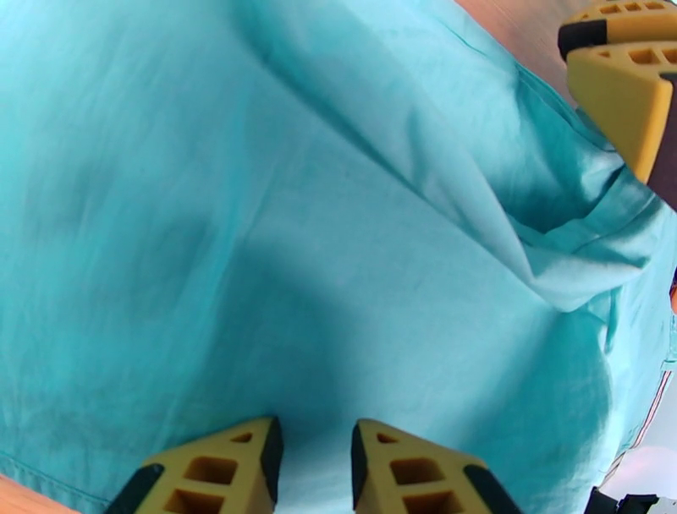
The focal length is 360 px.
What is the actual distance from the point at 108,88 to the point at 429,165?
0.09 metres

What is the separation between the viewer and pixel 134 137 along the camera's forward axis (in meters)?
0.07

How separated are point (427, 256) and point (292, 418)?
62 millimetres

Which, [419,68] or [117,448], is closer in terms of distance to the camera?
[117,448]

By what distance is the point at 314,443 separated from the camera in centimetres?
9.7

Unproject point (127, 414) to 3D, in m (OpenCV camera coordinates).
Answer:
(-0.050, 0.041, 0.076)

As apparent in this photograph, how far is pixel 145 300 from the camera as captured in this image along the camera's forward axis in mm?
76

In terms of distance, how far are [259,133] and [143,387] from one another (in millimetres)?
70

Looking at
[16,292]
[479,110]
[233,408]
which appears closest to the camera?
[16,292]

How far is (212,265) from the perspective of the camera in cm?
8.1

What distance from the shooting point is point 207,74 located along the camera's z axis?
0.07 metres

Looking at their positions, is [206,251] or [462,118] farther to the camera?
[462,118]

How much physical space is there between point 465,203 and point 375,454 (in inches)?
3.08

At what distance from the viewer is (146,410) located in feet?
0.26

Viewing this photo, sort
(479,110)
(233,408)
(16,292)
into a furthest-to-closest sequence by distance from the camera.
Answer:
(479,110) → (233,408) → (16,292)

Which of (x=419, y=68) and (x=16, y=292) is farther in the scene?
(x=419, y=68)

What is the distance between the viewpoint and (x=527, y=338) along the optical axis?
0.13m

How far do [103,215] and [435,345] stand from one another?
0.10 metres

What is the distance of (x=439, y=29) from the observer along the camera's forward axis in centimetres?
9.9

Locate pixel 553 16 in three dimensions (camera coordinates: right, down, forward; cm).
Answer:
(14.3, -14.6, 13.3)

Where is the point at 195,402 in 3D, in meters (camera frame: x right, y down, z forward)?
(-0.032, 0.037, 0.083)

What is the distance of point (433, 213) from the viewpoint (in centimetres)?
10.4
